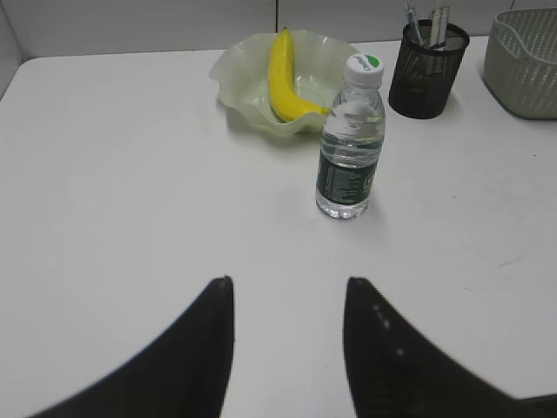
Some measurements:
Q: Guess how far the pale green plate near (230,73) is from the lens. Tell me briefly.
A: About 582mm.
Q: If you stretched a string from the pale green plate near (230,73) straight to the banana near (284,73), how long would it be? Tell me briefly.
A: Looks like 73mm.
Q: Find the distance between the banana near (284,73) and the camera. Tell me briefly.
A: 575mm.
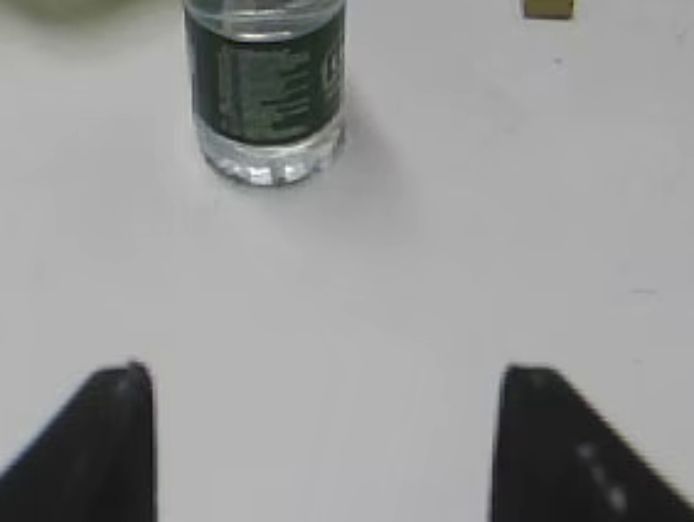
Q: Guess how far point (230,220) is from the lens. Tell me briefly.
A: About 446mm.
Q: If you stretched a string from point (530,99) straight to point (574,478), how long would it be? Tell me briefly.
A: Looks like 404mm.
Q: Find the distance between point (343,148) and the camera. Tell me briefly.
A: 469mm.
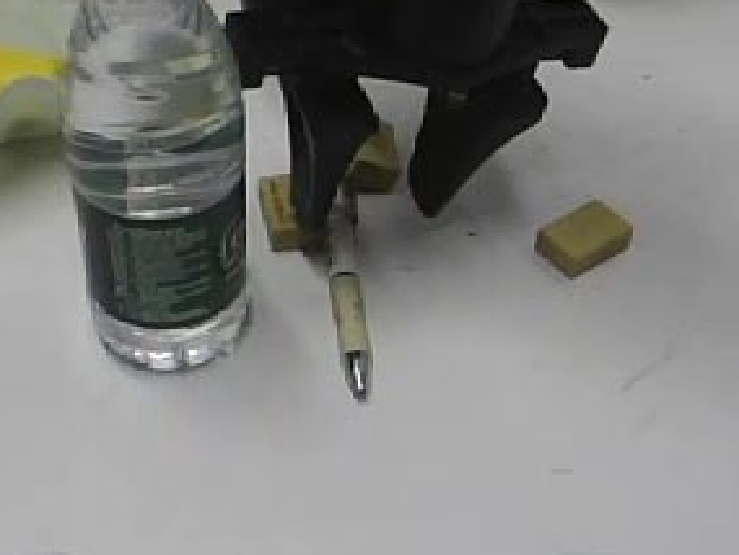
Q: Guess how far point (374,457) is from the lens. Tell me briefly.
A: About 433mm.
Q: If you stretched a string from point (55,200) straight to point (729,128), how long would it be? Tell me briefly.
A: Looks like 292mm.
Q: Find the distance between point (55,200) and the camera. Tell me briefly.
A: 512mm.
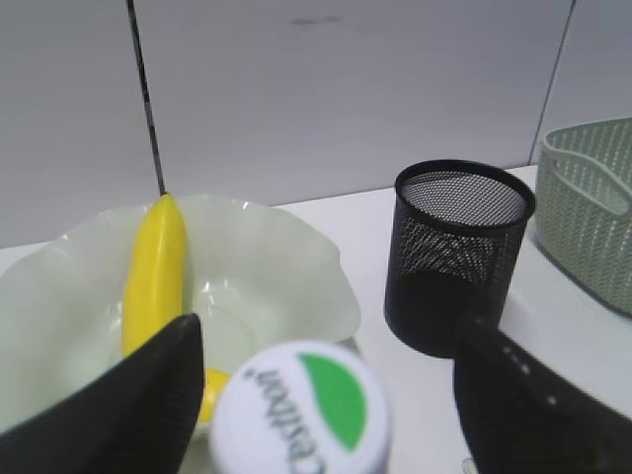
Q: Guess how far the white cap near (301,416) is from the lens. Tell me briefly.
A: About 83mm.
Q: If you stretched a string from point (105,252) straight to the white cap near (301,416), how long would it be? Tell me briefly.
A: Looks like 291mm.
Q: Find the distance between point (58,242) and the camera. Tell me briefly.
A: 324mm.
